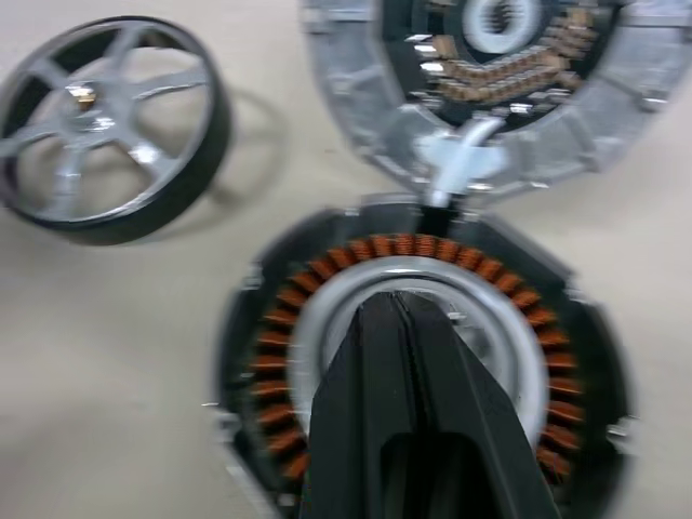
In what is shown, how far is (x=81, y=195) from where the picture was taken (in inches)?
6.18

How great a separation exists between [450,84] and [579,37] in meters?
0.032

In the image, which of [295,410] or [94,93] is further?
[94,93]

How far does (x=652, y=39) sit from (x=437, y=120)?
0.174 ft

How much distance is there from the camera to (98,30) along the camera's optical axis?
15.1cm

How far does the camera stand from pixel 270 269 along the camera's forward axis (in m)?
0.112

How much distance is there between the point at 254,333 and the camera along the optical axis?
0.105 m

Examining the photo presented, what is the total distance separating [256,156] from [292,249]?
2.65 inches

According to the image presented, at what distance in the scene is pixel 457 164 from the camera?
0.385 feet

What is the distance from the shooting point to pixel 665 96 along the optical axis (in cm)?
10.7

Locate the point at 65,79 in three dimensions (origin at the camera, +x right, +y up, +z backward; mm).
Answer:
(-95, 62, -145)

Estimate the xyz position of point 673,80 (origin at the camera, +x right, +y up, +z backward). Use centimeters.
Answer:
(8.3, 4.4, -10.5)

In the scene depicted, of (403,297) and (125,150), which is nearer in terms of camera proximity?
(403,297)

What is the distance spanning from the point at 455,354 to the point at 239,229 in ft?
0.330

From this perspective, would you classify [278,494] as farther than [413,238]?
No

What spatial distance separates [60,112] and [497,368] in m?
0.153

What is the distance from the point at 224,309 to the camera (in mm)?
133

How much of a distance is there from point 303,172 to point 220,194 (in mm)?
32

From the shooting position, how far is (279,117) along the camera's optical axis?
17.7cm

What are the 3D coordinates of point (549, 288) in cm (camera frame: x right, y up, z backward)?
(5.6, -0.8, -11.4)

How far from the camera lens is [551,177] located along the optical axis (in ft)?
0.388
